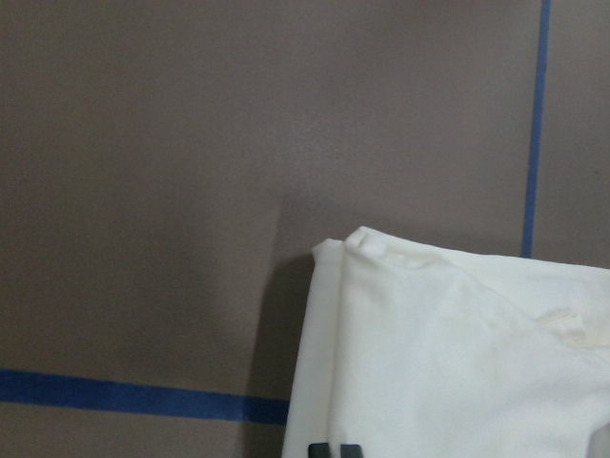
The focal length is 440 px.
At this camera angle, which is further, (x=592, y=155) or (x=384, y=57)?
(x=592, y=155)

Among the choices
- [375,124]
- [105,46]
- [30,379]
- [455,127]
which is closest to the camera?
[30,379]

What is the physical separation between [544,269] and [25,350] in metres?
0.268

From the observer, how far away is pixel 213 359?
7.00 inches

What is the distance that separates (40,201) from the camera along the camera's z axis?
0.507 ft

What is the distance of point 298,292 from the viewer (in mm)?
199

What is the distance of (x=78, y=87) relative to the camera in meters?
0.164

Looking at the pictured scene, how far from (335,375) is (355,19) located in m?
0.178

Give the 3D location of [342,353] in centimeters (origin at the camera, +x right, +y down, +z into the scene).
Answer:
(1.5, 5.0, 18.2)

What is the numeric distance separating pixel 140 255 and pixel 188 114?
0.061 metres

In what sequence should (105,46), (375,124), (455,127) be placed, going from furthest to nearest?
(455,127), (375,124), (105,46)

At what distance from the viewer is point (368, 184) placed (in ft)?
0.736

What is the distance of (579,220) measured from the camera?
0.319m

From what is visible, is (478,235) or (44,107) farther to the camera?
(478,235)

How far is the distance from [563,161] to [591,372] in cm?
14.5

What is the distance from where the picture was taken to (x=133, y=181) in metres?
0.170

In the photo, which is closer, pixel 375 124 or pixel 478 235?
pixel 375 124

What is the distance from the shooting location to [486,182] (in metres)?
0.270

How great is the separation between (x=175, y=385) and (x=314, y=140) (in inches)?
4.84

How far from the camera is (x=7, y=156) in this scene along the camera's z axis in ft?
0.495

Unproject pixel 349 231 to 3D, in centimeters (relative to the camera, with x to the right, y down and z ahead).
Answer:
(2.1, 0.0, 21.6)

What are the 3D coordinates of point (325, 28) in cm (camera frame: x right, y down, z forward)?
(1.0, -10.2, 22.2)

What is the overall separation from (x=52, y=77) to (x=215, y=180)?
0.069 m
